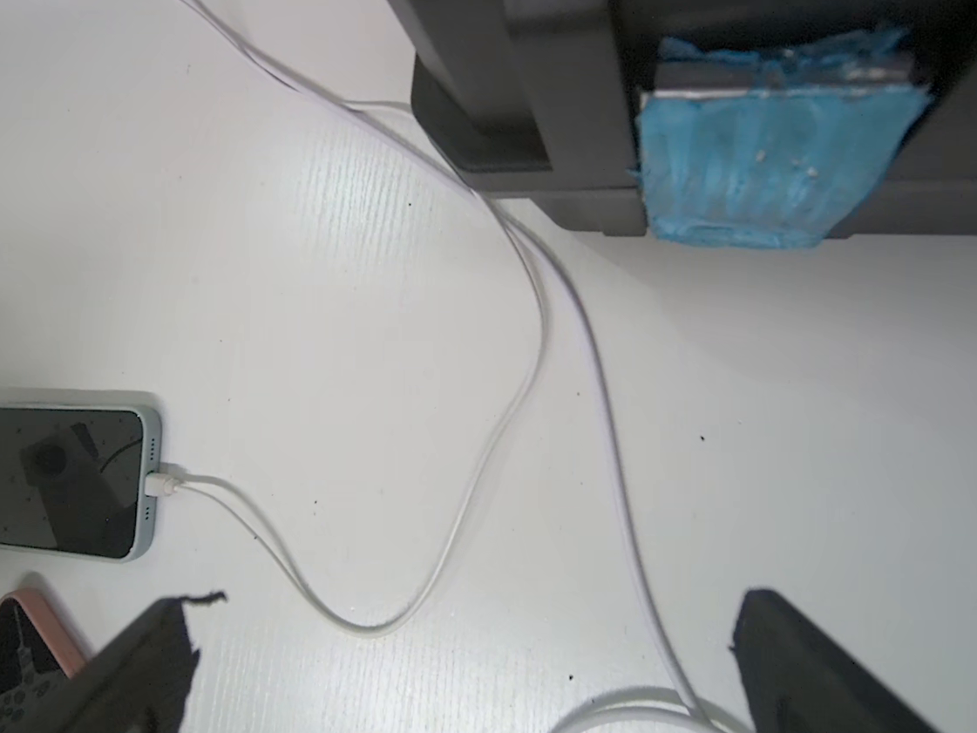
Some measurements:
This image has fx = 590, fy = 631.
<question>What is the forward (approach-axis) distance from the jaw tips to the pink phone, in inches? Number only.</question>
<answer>5.3</answer>
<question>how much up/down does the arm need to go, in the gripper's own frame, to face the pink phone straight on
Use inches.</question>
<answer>8.3 down</answer>
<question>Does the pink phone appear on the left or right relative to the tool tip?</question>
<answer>left</answer>
